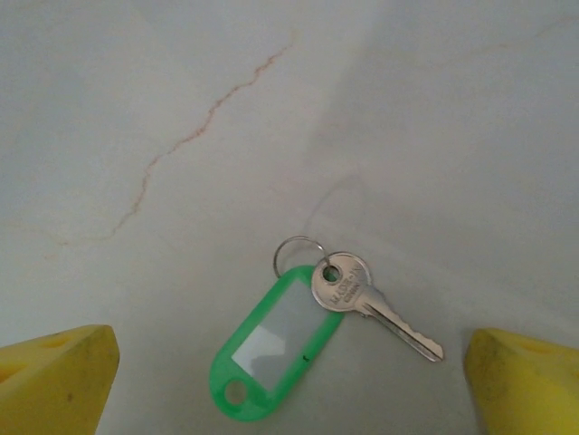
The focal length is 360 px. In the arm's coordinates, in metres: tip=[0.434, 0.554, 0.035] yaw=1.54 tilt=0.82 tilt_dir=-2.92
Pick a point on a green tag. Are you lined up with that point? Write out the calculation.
Green tag: at (276, 343)
Spot straight below the gripper: (301, 344)
Error right in the picture ≈ -0.008 m
Error up in the picture ≈ 0.000 m
Picture right, in the arm's axes = (cos(yaw), sin(yaw)) = (cos(1.54), sin(1.54)) = (0.031, 1.000)
Picture up, in the arm's axes = (-sin(yaw), cos(yaw)) = (-1.000, 0.031)
Move = error right × picture right + error up × picture up = -0.008 × (0.031, 1.000) + 0.000 × (-1.000, 0.031) = (0.000, -0.008) m
New position = tip + move = (0.434, 0.554) + (0.000, -0.008) = (0.434, 0.546) m
Length of the move = √(0.000² + (-0.008)²) = 0.008 m
Lined up (within 0.02 m)? 0.008 < 0.02, so yes
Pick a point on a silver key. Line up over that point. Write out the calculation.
Silver key: at (342, 287)
Spot straight below the gripper: (301, 344)
Error right in the picture ≈ 0.013 m
Error up in the picture ≈ 0.016 m
Picture right, in the arm's axes = (cos(yaw), sin(yaw)) = (cos(1.54), sin(1.54)) = (0.031, 1.000)
Picture up, in the arm's axes = (-sin(yaw), cos(yaw)) = (-1.000, 0.031)
Move = error right × picture right + error up × picture up = 0.013 × (0.031, 1.000) + 0.016 × (-1.000, 0.031) = (-0.016, 0.013) m
New position = tip + move = (0.434, 0.554) + (-0.016, 0.013) = (0.418, 0.567) m
Length of the move = √((-0.016)² + 0.013²) = 0.021 m
Lined up to begin with (within 0.02 m)? 0.021 ≥ 0.02, so no
